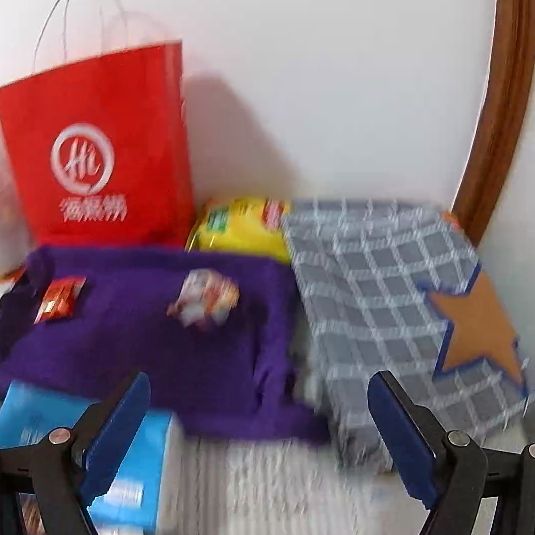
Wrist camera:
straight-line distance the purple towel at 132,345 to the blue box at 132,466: 150 millimetres
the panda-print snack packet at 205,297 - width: 51 millimetres
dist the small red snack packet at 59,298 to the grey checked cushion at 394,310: 375 millimetres
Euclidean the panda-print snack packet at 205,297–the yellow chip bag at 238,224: 145 millimetres
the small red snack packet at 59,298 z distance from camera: 300 millimetres
